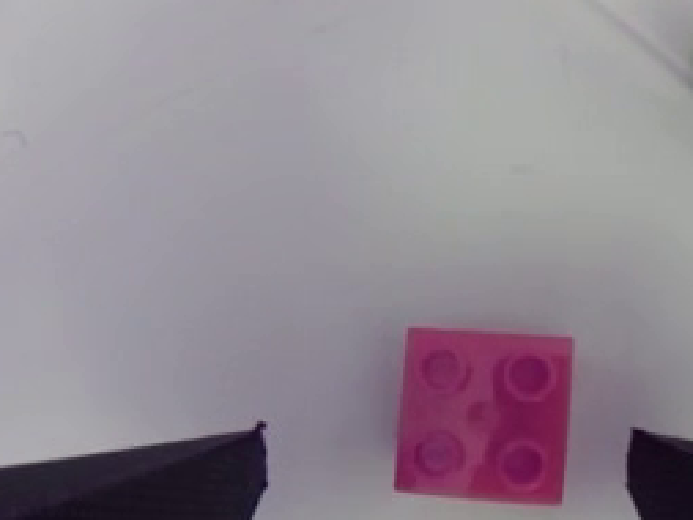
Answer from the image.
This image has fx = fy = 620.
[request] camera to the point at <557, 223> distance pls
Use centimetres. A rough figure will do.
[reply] 13 centimetres
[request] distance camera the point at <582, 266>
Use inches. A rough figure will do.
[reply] 5 inches
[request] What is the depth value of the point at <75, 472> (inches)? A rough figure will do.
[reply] 3 inches
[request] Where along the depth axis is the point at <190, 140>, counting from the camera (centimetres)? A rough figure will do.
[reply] 17 centimetres
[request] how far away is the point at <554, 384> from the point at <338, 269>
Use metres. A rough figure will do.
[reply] 0.06 metres
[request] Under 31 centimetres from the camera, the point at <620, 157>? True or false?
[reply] true
